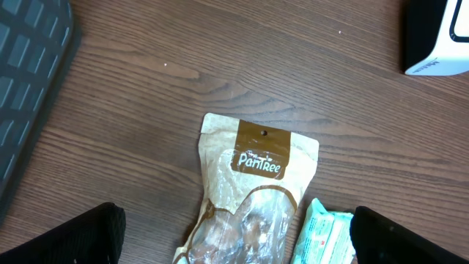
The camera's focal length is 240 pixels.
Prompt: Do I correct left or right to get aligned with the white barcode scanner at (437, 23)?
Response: Right

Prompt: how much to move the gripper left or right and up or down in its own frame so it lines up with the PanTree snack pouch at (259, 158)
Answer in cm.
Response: Right by 3 cm, down by 8 cm

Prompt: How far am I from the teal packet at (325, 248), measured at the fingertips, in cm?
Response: 25 cm

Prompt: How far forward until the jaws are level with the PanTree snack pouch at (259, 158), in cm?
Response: 17 cm

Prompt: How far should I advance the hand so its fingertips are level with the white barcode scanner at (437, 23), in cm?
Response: 23 cm

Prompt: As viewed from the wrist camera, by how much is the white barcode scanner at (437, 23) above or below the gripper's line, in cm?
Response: Up by 7 cm

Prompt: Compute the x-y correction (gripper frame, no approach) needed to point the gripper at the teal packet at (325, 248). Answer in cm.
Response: Right by 11 cm, down by 18 cm

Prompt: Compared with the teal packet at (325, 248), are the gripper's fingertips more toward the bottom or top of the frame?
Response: Top

